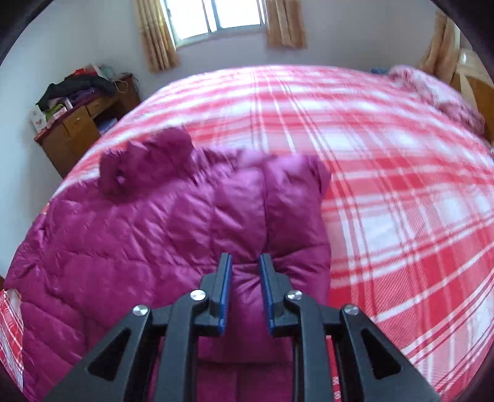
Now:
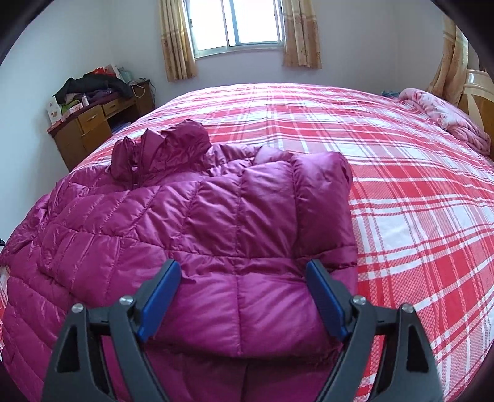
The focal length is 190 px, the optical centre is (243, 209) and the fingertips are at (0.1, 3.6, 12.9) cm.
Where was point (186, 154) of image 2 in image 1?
[170, 162]
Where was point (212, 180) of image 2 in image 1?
[190, 192]
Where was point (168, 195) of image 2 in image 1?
[149, 212]
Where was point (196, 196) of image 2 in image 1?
[174, 210]
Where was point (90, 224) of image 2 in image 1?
[88, 246]
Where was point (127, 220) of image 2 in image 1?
[116, 241]
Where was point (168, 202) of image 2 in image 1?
[149, 219]
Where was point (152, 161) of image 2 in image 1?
[138, 174]
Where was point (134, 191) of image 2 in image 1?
[121, 208]
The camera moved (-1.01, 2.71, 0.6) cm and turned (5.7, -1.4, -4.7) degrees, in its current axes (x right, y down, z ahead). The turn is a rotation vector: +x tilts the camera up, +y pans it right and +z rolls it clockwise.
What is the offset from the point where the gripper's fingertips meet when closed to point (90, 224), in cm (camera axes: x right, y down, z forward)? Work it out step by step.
Match in image 1: (88, 246)
Lens distortion: too large to triangulate
Depth by eye ≈ 15.4 cm
Right of the camera ≈ -16.4 cm
Down from the camera ≈ 1.6 cm
Offset = (right, down, depth) − fingertips = (-16.4, 1.6, 15.4) − (0.1, 3.6, 12.9) = (-16.5, -2.0, 2.5) cm
Would closing now pinch that exact spot? no
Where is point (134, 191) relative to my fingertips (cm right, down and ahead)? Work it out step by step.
Match in image 1: (121, 208)
Lens distortion: large, but it has little effect on this depth
With the camera's turn undone = (121, 208) rotated by (-5.7, 1.4, 4.7) degrees = (127, 217)
Parallax in y = 217 − 191 = 26 px
Pixels from centre = 217 − 209 = 8 px
Depth = (focal length × move down − pixels from centre × move ahead) ÷ parallax = (190 × 2.71 − 8 × 0.6) ÷ 26 = (514.9 − 4.8) ÷ 26 = 510.1 ÷ 26 = 19.6 cm
Right of the camera ≈ -12.9 cm
Down from the camera ≈ -2.1 cm
Offset = (right, down, depth) − fingertips = (-12.9, -2.1, 19.6) − (0.1, 3.6, 12.9) = (-13.0, -5.7, 6.7) cm
Would closing now pinch that exact spot? no
